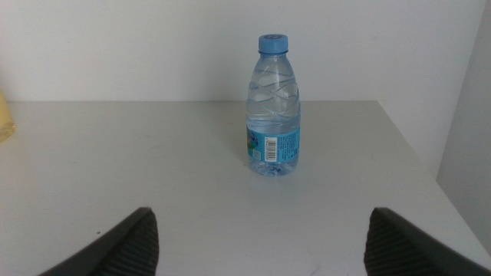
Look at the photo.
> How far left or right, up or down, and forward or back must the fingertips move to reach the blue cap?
right 22 millimeters, then up 43 millimeters, then forward 261 millimeters
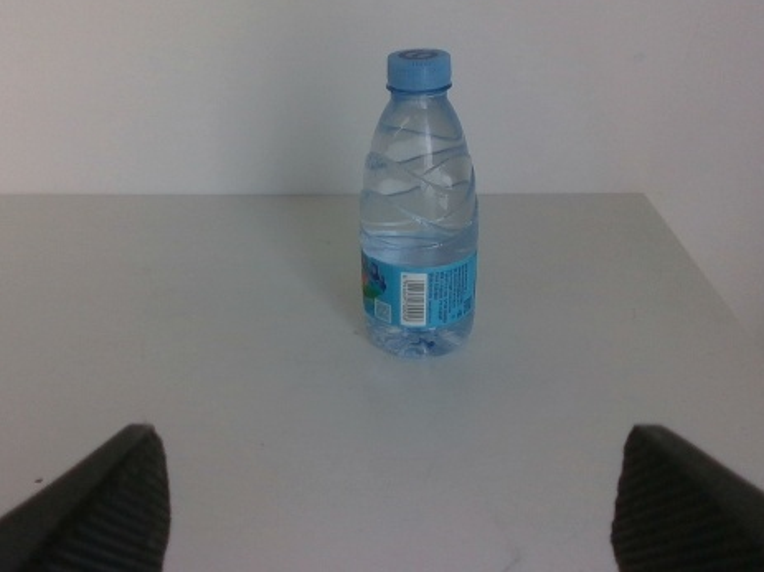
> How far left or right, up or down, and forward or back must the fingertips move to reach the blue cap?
right 23 millimeters, then up 45 millimeters, then forward 259 millimeters
